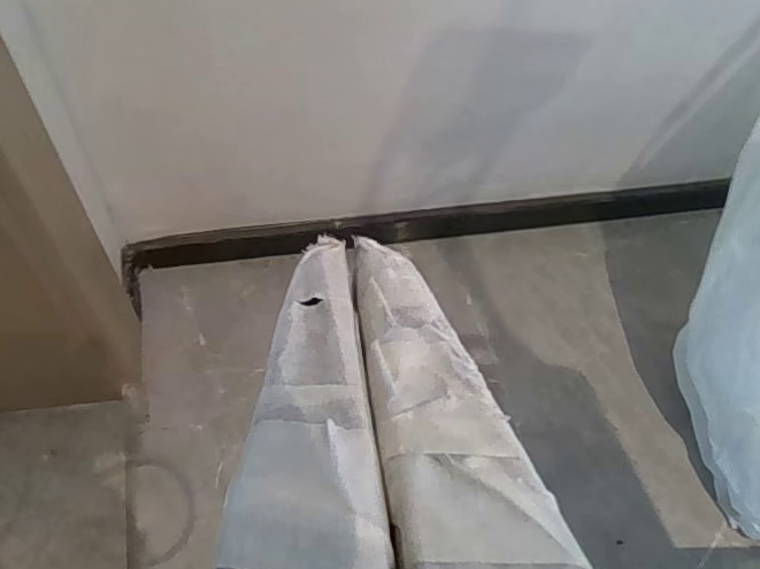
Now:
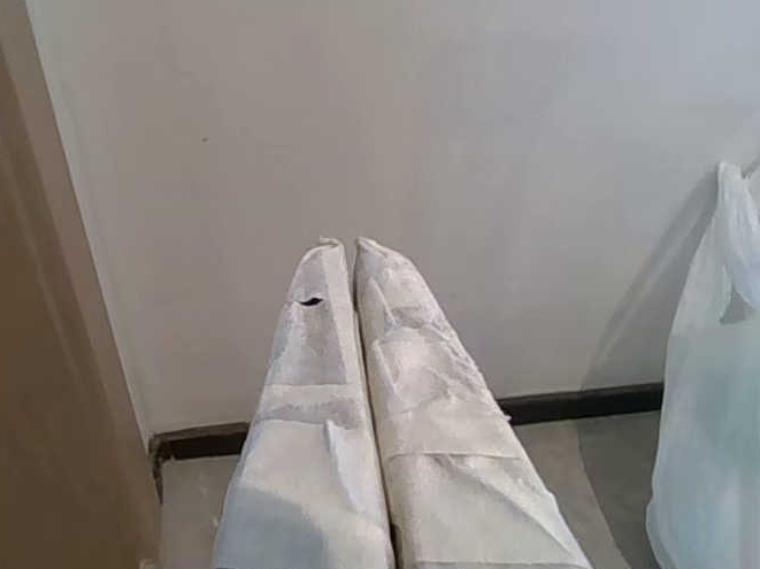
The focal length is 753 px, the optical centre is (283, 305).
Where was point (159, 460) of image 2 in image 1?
[134, 272]
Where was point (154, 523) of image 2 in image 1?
[133, 347]
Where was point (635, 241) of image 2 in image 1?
[727, 20]
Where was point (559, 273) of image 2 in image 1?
[621, 59]
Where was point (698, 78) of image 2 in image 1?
out of view
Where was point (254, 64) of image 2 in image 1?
out of view
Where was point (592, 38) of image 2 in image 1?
out of view
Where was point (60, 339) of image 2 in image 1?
out of view
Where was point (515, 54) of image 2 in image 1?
out of view
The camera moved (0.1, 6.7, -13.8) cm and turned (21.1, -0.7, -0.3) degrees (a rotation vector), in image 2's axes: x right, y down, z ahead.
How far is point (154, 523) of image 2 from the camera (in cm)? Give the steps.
Match in image 1: (133, 347)
Lens distortion: small
With the camera's turn undone = (133, 347) rotated by (-21.1, 0.7, 0.3) degrees = (128, 643)
Parallax in y = 643 − 523 = 120 px
Pixels from centre = 643 − 305 = 338 px
Depth = (focal length × move down − pixels from centre × move ahead) / parallax = (753 × 6.7 − 338 × (-13.8)) / 120 = (5045.1 − (-4664.4)) / 120 = 9709.5 / 120 = 80.9 cm
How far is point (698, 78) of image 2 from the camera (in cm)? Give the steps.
Match in image 1: out of view, so can't triangulate
Depth ≈ 64.5 cm
